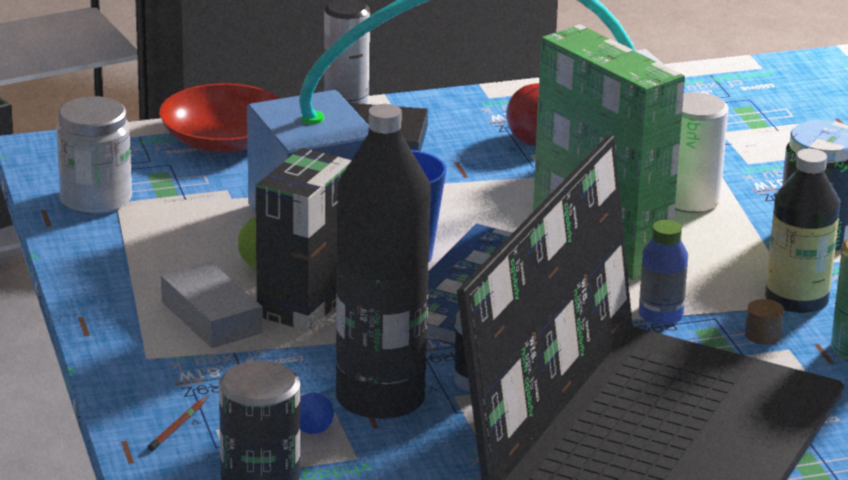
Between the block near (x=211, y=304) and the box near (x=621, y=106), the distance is 0.5 m.
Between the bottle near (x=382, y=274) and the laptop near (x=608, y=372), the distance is 0.3 m.
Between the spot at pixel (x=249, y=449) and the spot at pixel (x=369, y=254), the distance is 0.2 m.
